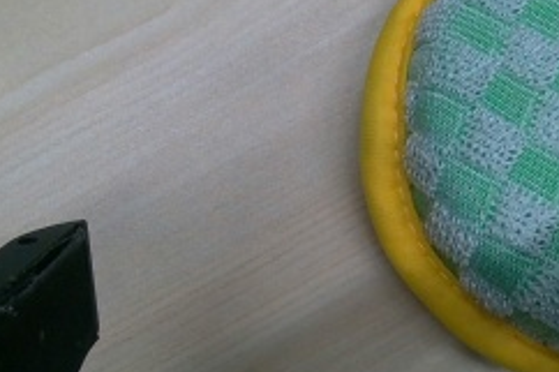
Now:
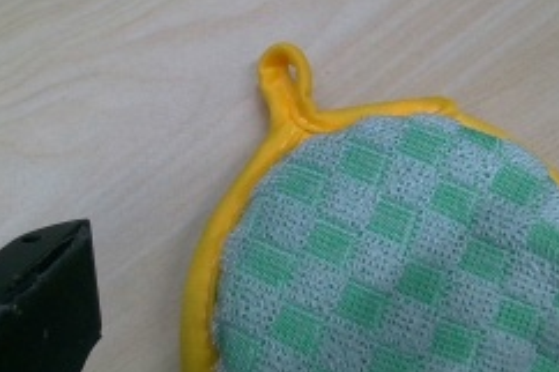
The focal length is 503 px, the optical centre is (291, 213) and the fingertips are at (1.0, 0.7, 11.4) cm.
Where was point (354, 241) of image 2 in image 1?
out of view
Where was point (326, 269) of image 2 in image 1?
[543, 40]
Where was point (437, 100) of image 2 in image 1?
out of view
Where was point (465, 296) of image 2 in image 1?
out of view
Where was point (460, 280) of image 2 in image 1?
out of view
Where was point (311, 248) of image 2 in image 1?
[525, 19]
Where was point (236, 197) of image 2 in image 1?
out of view
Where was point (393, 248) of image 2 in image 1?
out of view
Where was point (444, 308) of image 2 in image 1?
out of view
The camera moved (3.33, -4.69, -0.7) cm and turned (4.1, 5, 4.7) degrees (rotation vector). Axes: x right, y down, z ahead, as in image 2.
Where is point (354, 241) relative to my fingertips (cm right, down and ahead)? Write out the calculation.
Same point in image 1: out of view, so can't triangulate
Estimated depth ≈ 12.4 cm
Right of the camera = (x - centre x) * depth / focal length = (354 - 291) * 12.4 / 503 = 1.6 cm
Down from the camera = (y - centre y) * depth / focal length = (241 - 213) * 12.4 / 503 = 0.7 cm
From the fingertips = (right, down, depth) - fingertips = (1.6, 0.7, 12.4) - (1.0, 0.7, 11.4) = (0.6, 0.0, 1.0) cm
Would closing now pinch that exact spot? maybe
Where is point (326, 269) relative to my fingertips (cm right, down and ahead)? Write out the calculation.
Same point in image 1: (543, 40)
Lens distortion: small
With the camera's turn undone = (543, 40) rotated by (-4.1, -5, -4.7) degrees = (473, 68)
Disparity in y = 68 - 269 = -201 px
Pixels from centre = 68 - 213 = -145 px
Depth = (focal length * move down - pixels from centre * move ahead) / disparity = (503 * (-4.69) - (-145) * (-0.7)) / (-201) = (-2359.07 - 101.5) / (-201) = -2460.57 / (-201) = 12.2 cm
Right of the camera = (x - centre x) * depth / focal length = (326 - 291) * 12.2 / 503 = 0.8 cm
Down from the camera = (y - centre y) * depth / focal length = (269 - 213) * 12.2 / 503 = 1.4 cm
From the fingertips = (right, down, depth) - fingertips = (0.8, 1.4, 12.2) - (1.0, 0.7, 11.4) = (-0.2, 0.7, 0.8) cm
Would closing now pinch that exact spot? maybe
